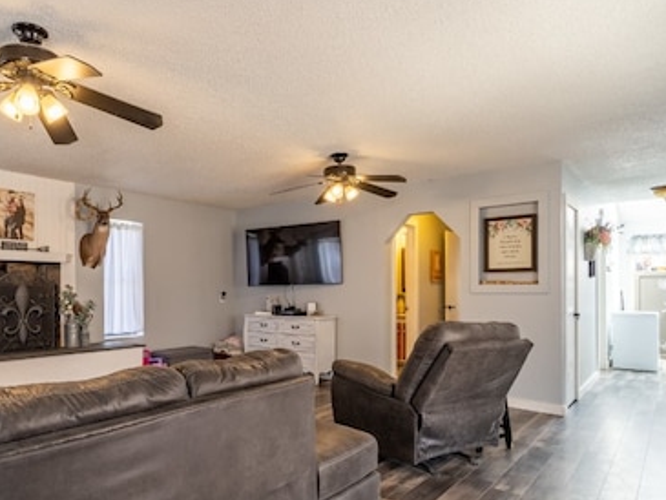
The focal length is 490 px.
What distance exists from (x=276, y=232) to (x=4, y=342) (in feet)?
12.3

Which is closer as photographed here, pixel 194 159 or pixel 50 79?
pixel 50 79

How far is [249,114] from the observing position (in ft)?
11.1

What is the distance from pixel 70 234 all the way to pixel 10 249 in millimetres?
741

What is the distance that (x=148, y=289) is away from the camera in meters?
5.88

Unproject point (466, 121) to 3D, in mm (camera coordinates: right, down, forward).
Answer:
(923, -928, 3844)

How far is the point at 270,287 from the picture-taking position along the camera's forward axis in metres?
7.06

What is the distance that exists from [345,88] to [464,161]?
7.55 feet

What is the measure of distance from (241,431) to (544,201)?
4479 mm

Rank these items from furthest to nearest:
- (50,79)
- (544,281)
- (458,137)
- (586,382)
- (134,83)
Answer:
(586,382) → (544,281) → (458,137) → (134,83) → (50,79)

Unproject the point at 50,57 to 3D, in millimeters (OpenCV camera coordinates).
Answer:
(-1271, -867, 2031)

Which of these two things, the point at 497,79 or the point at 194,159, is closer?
the point at 497,79

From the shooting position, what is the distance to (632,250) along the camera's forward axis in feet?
33.6

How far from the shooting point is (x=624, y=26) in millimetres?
2614

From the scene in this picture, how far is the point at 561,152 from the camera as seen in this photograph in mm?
4882

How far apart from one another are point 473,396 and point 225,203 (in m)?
4.45

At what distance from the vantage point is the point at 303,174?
5.23 metres

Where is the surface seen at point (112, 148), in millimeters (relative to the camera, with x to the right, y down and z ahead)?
(-1942, -891, 4021)

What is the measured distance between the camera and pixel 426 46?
2.62 m

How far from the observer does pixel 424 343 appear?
3123 millimetres

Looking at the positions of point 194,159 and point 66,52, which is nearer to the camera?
point 66,52

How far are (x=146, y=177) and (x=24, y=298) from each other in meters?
1.78

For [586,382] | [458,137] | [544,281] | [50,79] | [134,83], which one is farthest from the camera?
[586,382]
